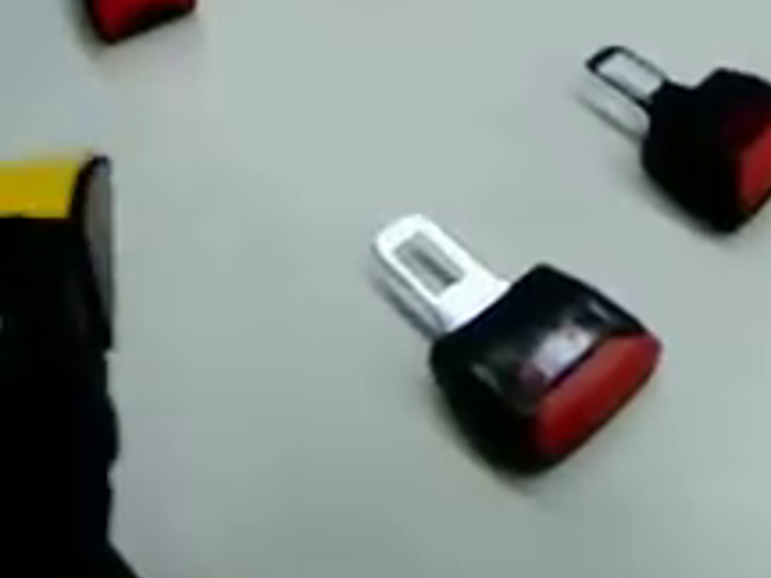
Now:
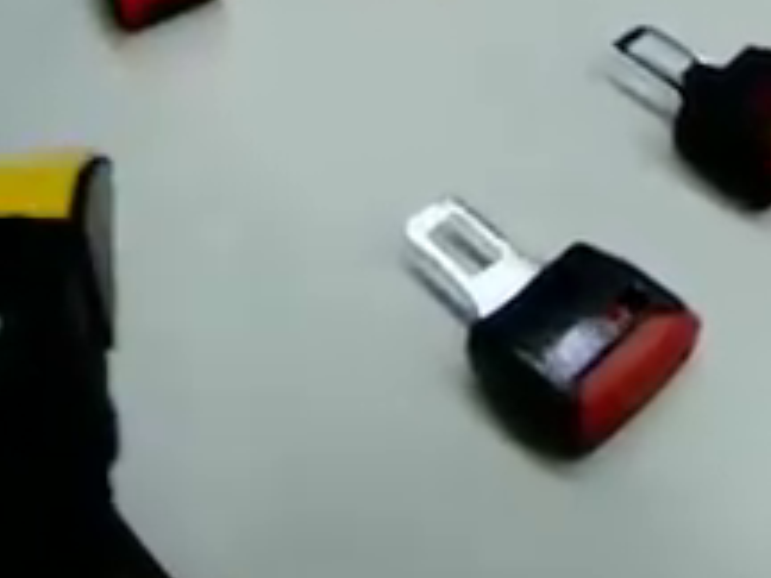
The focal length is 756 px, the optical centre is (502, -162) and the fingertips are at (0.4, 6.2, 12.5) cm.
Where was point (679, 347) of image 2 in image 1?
[640, 368]
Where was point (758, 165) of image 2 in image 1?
[724, 189]
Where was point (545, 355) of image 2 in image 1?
[506, 374]
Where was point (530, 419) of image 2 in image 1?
[490, 435]
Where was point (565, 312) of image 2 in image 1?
[526, 331]
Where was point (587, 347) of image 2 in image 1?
[548, 367]
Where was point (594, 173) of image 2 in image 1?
[563, 192]
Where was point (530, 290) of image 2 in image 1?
[492, 309]
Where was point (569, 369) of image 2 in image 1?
[530, 387]
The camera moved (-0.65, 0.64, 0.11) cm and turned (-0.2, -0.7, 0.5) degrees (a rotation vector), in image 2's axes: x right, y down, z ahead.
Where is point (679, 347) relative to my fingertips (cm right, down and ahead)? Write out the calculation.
Match in image 1: (640, 368)
Lens distortion: too large to triangulate
Depth by eye ≈ 15.8 cm
Right of the camera ≈ 4.6 cm
Down from the camera ≈ 13.1 cm
Offset = (right, down, depth) - fingertips = (4.6, 13.1, 15.8) - (0.4, 6.2, 12.5) = (4.2, 6.9, 3.3) cm
Between the fingers? no
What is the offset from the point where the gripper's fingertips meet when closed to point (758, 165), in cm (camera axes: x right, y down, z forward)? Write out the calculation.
Match in image 1: (724, 189)
Lens distortion: too large to triangulate
Depth by eye ≈ 21.2 cm
Right of the camera ≈ 8.0 cm
Down from the camera ≈ 10.3 cm
Offset = (right, down, depth) - fingertips = (8.0, 10.3, 21.2) - (0.4, 6.2, 12.5) = (7.6, 4.1, 8.7) cm
Between the fingers? no
